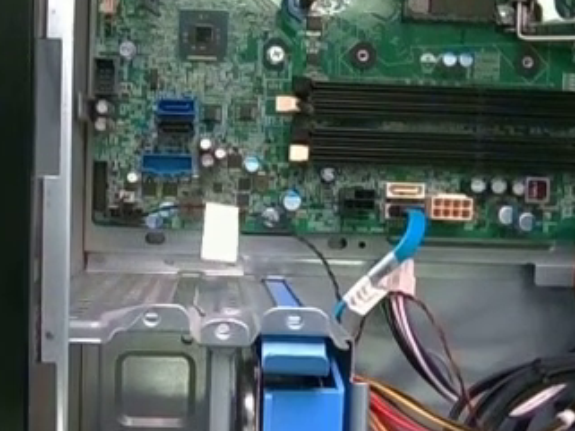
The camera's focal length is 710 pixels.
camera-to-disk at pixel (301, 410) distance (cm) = 18.2
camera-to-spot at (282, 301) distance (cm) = 20.0
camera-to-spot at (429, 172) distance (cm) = 32.5
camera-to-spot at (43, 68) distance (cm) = 16.1
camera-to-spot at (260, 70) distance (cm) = 31.8
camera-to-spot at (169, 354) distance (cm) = 33.4
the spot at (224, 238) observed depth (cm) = 26.7
